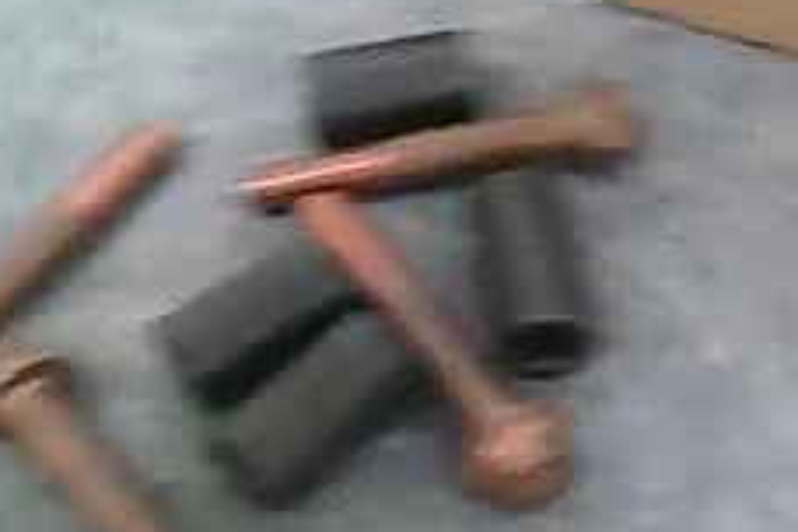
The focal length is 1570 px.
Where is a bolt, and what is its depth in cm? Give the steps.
Position in the image: (589, 131)
Edge pixels: (264, 206), (633, 120)
Size in pixels = √((633 − 264)² + (206 − 120)²) = 379 px
Actual size ≈ 7.1 cm
Distance from the camera = focal length × actual size ÷ size in pixels = 1570 × 7.1 ÷ 379 = 29.4 cm
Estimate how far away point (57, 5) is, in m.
0.332
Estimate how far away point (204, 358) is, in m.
0.266
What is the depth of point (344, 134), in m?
0.302
